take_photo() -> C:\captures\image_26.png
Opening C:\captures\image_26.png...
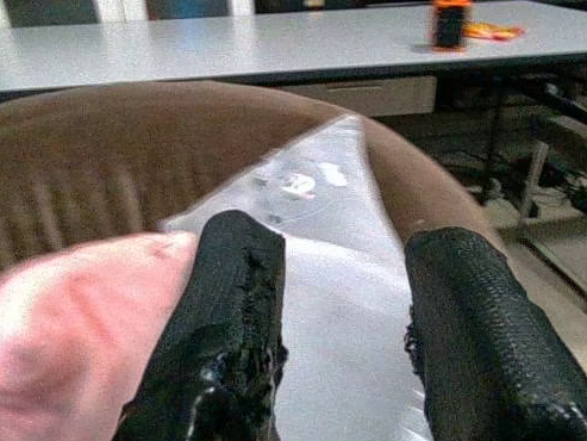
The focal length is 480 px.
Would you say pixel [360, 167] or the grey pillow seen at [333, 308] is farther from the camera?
pixel [360, 167]
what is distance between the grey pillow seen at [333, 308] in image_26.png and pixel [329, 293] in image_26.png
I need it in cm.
1.2
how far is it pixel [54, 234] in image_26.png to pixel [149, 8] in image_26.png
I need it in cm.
88.7
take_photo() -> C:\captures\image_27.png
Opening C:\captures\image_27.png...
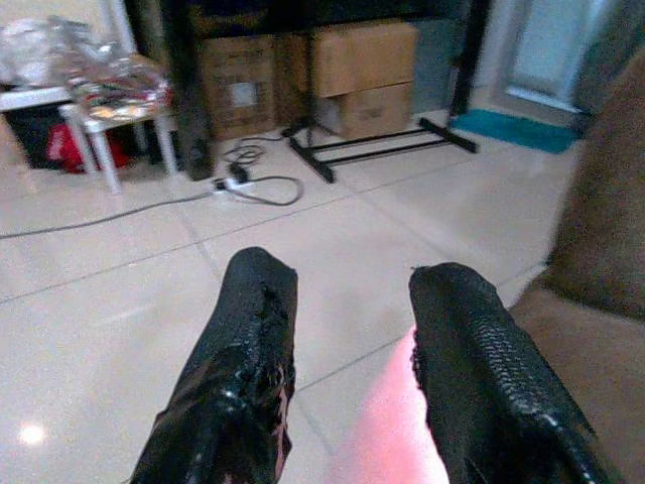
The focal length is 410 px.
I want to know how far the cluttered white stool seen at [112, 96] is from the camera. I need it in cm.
120.8
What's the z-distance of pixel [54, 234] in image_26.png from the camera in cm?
61.4
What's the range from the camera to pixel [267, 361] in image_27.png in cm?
6.3
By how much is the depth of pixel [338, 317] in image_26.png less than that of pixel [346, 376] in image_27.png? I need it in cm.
45.6
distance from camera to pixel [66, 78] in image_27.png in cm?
120.7
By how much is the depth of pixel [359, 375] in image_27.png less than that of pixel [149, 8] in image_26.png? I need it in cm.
47.2
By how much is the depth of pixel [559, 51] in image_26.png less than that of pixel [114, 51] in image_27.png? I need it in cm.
34.2
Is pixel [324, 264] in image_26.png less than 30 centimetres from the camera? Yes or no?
no
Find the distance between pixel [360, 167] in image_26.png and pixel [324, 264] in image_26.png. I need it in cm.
19.4
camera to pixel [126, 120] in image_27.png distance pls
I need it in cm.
122.3
